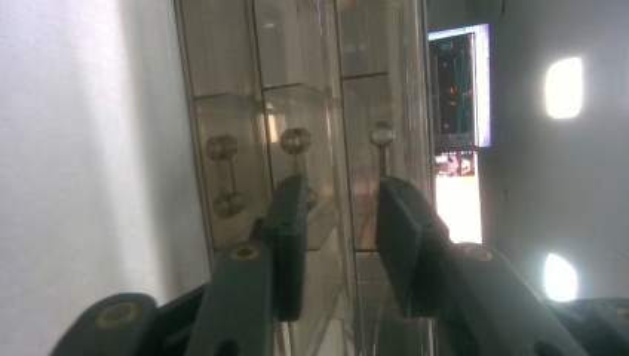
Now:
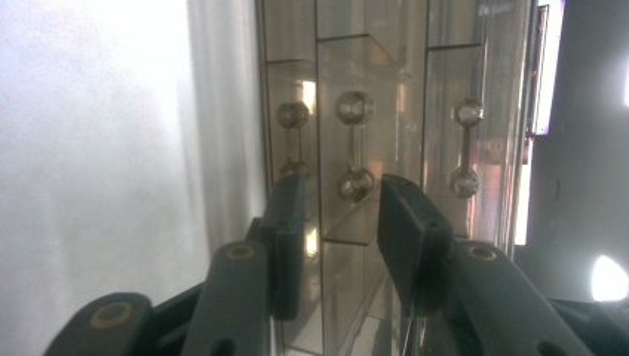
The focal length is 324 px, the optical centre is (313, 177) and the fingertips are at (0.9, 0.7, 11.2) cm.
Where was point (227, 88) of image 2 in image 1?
[154, 124]
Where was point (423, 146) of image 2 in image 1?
[347, 165]
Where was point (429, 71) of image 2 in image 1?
[345, 98]
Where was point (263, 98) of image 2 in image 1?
[193, 133]
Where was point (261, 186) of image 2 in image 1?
[199, 218]
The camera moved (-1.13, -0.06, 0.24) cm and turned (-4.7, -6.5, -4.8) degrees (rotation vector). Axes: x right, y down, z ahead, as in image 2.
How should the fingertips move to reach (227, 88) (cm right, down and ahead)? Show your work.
Match in image 1: (154, 124)
Lens distortion: small
Without the rotation = (154, 124) rotated by (4.7, 6.5, 4.8) degrees = (201, 88)
Parallax in x = 201 − 227 = -26 px
Pixels from centre = 201 − 313 = -112 px
Depth = (focal length × move right − pixels from centre × move ahead) / parallax = (324 × (-1.13) − (-112) × 0.24) / (-26) = (-366.12 − (-26.88)) / (-26) = -339.24 / (-26) = 13.0 cm
Right of the camera = (x − centre x) × depth / focal length = (227 − 313) × 13.0 / 324 = -3.5 cm
Down from the camera = (y − centre y) × depth / focal length = (88 − 177) × 13.0 / 324 = -3.6 cm
From the fingertips = (right, down, depth) − fingertips = (-3.5, -3.6, 13.0) − (0.9, 0.7, 11.2) = (-4.4, -4.3, 1.8) cm
Between the fingers? no
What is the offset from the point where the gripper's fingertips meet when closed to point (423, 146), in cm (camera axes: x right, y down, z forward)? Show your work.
Match in image 1: (347, 165)
Lens distortion: small
Without the rotation = (347, 165) rotated by (4.7, 6.5, 4.8) degrees = (387, 142)
Parallax in x = 387 − 423 = -36 px
Pixels from centre = 387 − 313 = 74 px
Depth = (focal length × move right − pixels from centre × move ahead) / parallax = (324 × (-1.13) − 74 × 0.24) / (-36) = (-366.12 − 17.76) / (-36) = -383.88 / (-36) = 10.7 cm
Right of the camera = (x − centre x) × depth / focal length = (423 − 313) × 10.7 / 324 = 3.6 cm
Down from the camera = (y − centre y) × depth / focal length = (146 − 177) × 10.7 / 324 = -1.0 cm
From the fingertips = (right, down, depth) − fingertips = (3.6, -1.0, 10.7) − (0.9, 0.7, 11.2) = (2.7, -1.7, -0.5) cm
Between the fingers? no
